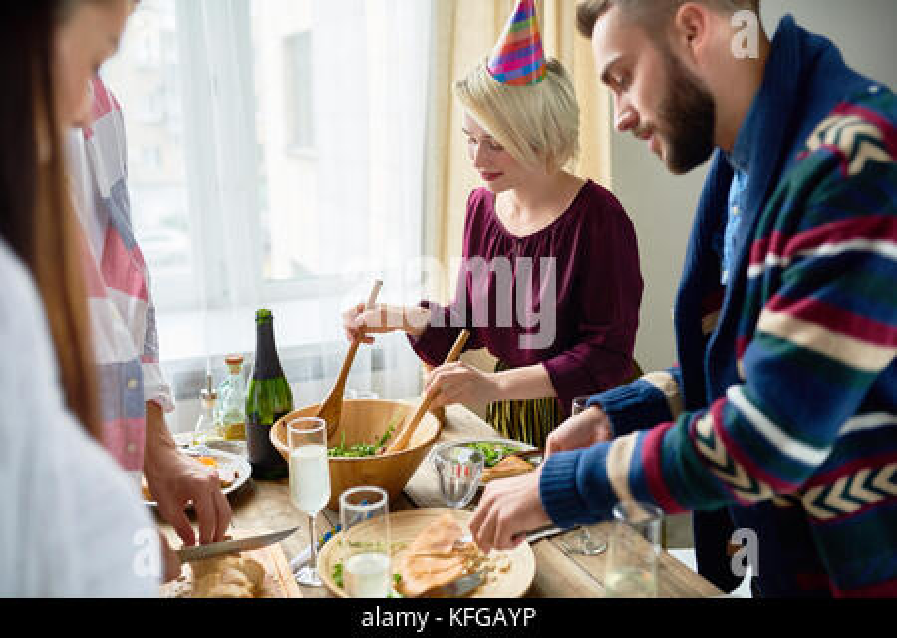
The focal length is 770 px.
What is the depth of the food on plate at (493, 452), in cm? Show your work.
Edges: (470, 446), (518, 448)
True size ≈ 10.0 cm
Size in pixels = √((518 − 470)² + (448 − 446)²) = 48 px
Depth = focal length × true size ÷ size in pixels = 770 × 10.0 ÷ 48 = 160.4 cm
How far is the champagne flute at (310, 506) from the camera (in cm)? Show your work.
Edges: (307, 416), (313, 586)
True size ≈ 27.4 cm
Size in pixels = √((313 − 307)² + (586 − 416)²) = 170 px
Depth = focal length × true size ÷ size in pixels = 770 × 27.4 ÷ 170 = 124.1 cm
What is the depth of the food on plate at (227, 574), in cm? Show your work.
Edges: (192, 575), (265, 576)
True size ≈ 10.6 cm
Size in pixels = √((265 − 192)² + (576 − 575)²) = 73 px
Depth = focal length × true size ÷ size in pixels = 770 × 10.6 ÷ 73 = 111.8 cm
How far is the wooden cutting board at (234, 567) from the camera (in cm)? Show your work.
Edges: (162, 592), (299, 589)
True size ≈ 20.6 cm
Size in pixels = √((299 − 162)² + (592 − 589)²) = 137 px
Depth = focal length × true size ÷ size in pixels = 770 × 20.6 ÷ 137 = 115.8 cm
